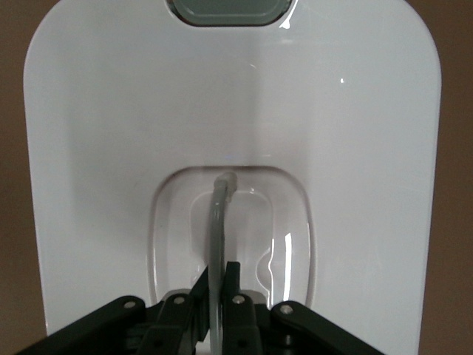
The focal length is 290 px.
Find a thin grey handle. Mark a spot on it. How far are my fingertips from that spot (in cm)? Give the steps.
Where the fingertips would meet: at (220, 289), depth ≈ 16.4 cm
Thin grey handle: at (219, 222), depth ≈ 14.9 cm
Ahead = object depth - fingertip depth = 14.9 - 16.4 = -1.5 cm
Right of the fingertips ≈ 0.0 cm
Down from the fingertips ≈ -4.1 cm
Total distance = √(ahead² + right² + down²) = √((-1.5)² + 0.0² + (-4.1)²) = 4.4 cm
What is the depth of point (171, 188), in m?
0.169
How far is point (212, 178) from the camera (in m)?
0.167
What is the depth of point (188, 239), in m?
0.172
